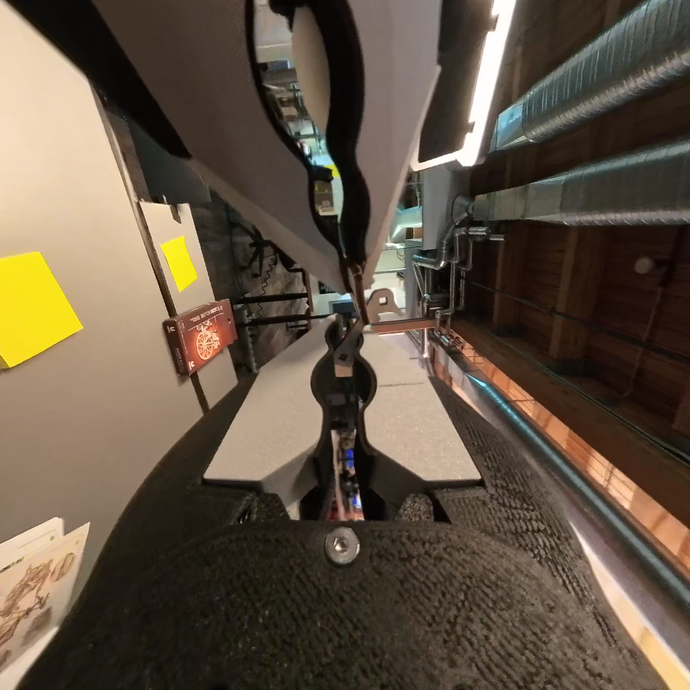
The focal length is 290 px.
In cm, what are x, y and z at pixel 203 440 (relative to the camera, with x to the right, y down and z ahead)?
(-3.6, 2.4, 7.4)

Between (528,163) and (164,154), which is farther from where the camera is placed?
(528,163)

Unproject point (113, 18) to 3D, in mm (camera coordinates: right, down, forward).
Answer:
(-36, -51, 45)

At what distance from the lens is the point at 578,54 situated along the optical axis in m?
2.005

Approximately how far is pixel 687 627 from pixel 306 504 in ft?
8.630

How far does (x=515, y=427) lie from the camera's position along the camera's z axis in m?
3.062

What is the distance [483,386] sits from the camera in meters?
3.792

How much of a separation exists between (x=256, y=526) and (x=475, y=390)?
14.090 ft

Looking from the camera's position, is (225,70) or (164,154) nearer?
(225,70)

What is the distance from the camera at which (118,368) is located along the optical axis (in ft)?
1.145

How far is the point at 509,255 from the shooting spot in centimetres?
390.0

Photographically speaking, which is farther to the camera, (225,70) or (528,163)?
(528,163)

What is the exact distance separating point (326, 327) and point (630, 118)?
3.713 metres

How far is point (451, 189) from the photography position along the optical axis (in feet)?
15.297

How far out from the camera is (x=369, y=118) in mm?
65

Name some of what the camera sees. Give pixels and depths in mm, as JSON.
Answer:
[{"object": "brown box", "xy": [199, 336], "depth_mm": 513}]

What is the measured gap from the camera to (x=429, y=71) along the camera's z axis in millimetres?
64

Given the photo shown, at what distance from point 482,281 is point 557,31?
2.890 metres
